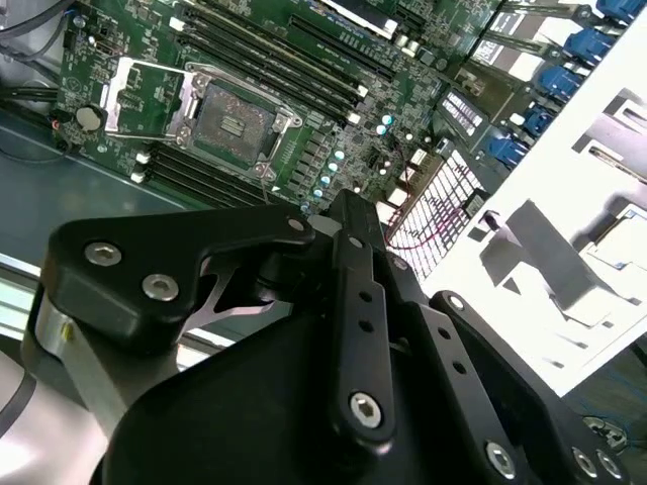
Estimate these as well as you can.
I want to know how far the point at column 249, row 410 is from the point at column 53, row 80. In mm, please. approximately 388 millimeters
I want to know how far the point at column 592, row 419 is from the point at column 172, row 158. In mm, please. approximately 2234 millimeters
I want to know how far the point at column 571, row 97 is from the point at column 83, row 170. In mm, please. approximately 371 millimeters
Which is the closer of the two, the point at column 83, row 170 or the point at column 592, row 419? the point at column 83, row 170
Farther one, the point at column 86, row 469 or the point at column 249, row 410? the point at column 86, row 469
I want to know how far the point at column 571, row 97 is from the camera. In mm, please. approximately 180 millimeters
